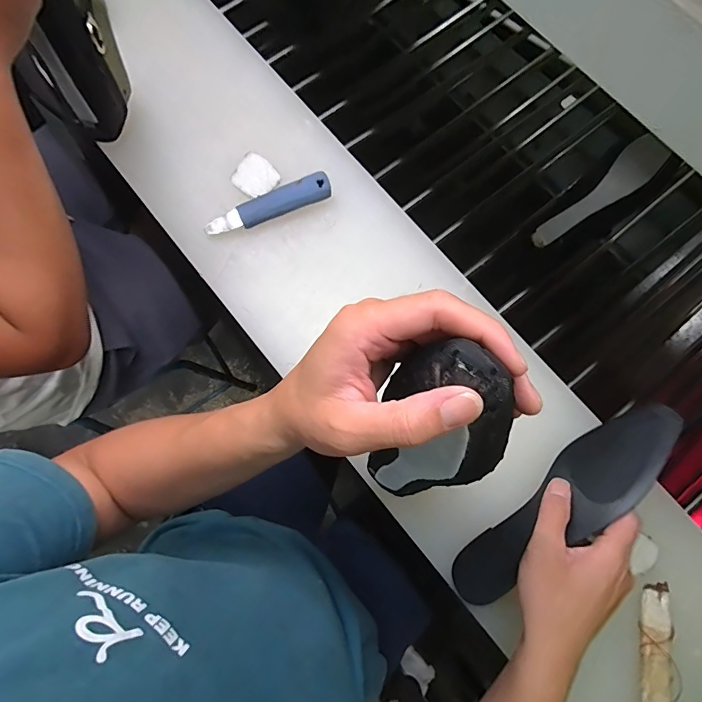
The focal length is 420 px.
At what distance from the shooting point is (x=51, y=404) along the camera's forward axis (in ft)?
1.994

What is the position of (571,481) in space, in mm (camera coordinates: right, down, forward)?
(210, 124, 385)

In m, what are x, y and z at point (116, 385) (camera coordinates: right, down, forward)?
(-0.365, 0.056, 0.674)

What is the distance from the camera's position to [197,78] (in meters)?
0.546

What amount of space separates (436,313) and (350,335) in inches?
1.73

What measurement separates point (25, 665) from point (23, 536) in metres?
0.091

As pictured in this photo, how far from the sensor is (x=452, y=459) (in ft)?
0.813

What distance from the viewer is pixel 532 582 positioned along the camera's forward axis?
332 mm

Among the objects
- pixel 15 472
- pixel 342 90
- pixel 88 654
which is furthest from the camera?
pixel 342 90

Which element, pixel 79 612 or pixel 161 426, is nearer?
pixel 79 612

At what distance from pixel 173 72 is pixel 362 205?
286 millimetres

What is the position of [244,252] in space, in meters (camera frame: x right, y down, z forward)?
(-0.125, -0.116, 0.517)

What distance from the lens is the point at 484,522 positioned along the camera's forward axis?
1.340ft

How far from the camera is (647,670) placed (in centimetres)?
37.2

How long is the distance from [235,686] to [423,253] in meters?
0.442

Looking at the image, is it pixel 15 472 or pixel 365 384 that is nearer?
pixel 365 384

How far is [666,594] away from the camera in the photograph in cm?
38.9

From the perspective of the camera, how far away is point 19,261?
0.372 metres

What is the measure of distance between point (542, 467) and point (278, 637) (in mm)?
283

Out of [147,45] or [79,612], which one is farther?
[147,45]

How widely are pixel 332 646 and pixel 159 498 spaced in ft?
0.621

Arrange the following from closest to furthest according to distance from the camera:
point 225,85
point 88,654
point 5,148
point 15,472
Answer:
point 88,654 < point 15,472 < point 5,148 < point 225,85

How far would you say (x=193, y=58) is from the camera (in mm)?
541
